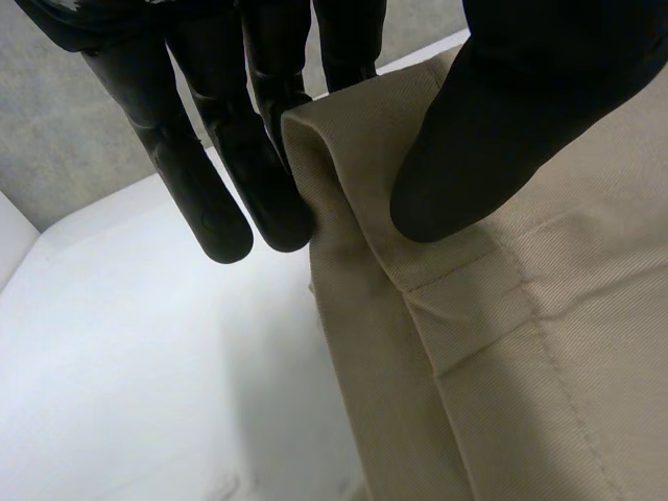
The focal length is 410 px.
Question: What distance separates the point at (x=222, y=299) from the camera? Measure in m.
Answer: 0.289 m

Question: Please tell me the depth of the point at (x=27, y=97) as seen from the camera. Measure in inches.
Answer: 21.4 in

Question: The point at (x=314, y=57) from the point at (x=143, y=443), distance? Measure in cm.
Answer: 59.3 cm

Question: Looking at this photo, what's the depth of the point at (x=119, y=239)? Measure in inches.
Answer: 17.9 in

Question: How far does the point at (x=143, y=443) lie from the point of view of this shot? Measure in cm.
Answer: 21.0 cm

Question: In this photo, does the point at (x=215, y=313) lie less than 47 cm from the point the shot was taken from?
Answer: yes

